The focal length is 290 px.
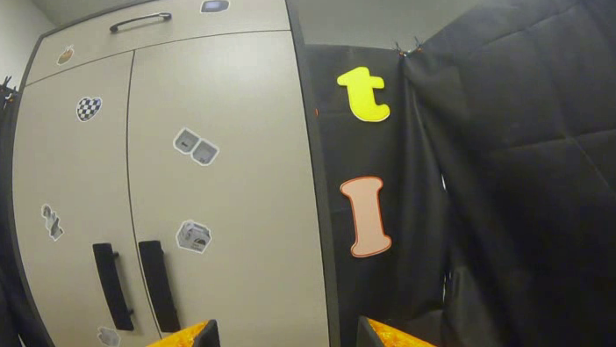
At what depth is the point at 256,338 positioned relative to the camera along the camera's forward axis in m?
0.334

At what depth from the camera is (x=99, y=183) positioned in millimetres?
333

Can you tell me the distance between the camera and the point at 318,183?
0.371 m

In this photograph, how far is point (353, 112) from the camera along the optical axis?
3.528 ft

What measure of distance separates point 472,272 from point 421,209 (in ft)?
1.153

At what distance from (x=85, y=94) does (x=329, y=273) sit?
0.503 m

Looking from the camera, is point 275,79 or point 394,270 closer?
point 275,79

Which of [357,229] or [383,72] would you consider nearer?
[357,229]

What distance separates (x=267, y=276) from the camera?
1.140 feet

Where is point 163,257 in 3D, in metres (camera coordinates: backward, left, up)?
(-0.306, 0.181, -0.117)

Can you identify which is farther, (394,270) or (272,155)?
(394,270)

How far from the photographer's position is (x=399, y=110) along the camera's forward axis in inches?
45.15

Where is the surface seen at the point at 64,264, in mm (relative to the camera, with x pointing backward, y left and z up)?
(-322, 414, -162)

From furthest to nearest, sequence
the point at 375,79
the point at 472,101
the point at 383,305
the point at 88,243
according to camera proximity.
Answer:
the point at 375,79 > the point at 383,305 > the point at 472,101 > the point at 88,243

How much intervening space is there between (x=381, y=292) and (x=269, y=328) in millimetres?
780

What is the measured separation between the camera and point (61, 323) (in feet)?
0.997

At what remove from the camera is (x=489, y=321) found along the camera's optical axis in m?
0.730

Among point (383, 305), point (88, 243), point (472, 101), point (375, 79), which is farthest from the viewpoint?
point (375, 79)

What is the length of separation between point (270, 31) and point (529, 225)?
0.832 metres

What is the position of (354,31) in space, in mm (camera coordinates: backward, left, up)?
(-1190, -230, 781)

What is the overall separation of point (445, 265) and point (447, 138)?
555 mm

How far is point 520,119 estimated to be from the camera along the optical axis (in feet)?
2.044

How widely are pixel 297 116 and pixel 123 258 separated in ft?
1.114
